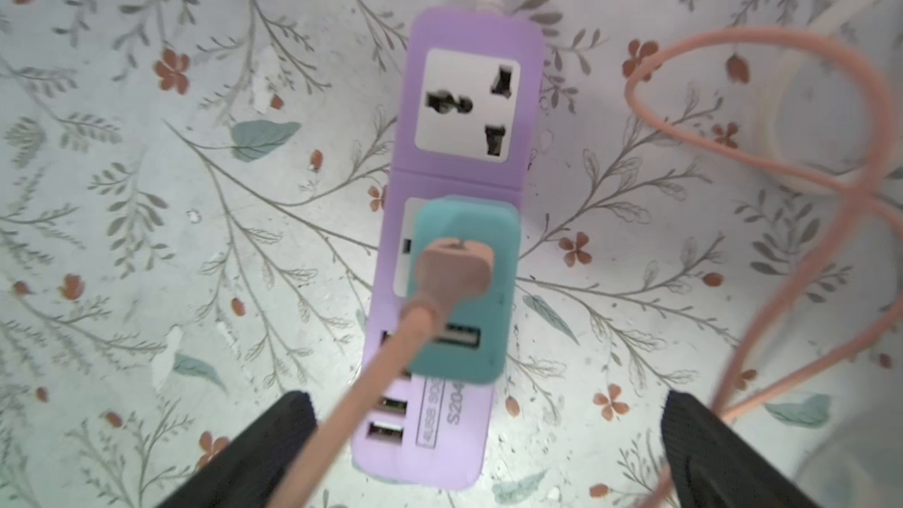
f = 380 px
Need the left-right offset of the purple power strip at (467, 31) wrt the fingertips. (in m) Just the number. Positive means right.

-0.009

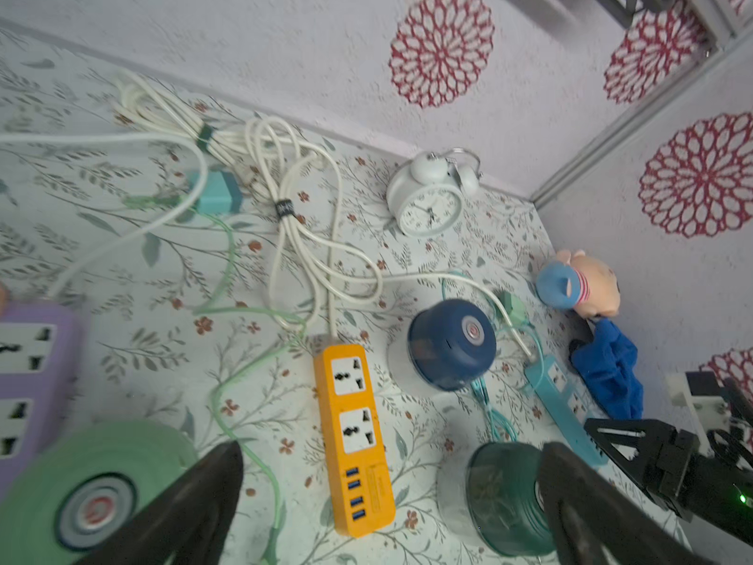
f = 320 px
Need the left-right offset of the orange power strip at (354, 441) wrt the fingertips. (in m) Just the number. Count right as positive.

-0.040

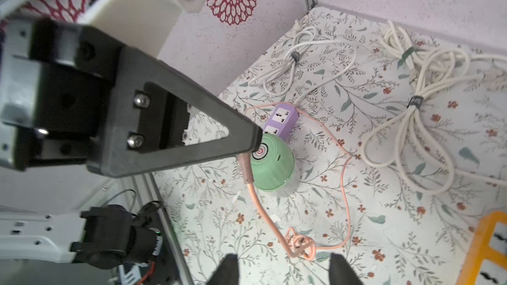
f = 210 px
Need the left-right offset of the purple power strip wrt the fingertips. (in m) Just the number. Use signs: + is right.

-0.012

